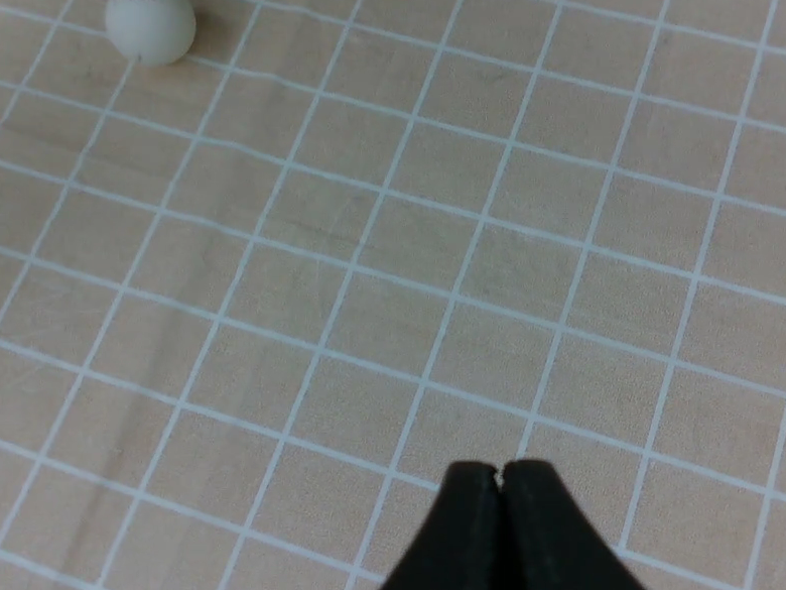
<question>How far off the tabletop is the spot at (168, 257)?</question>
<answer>0.0 centimeters</answer>
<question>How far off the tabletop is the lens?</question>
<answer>37.4 centimeters</answer>
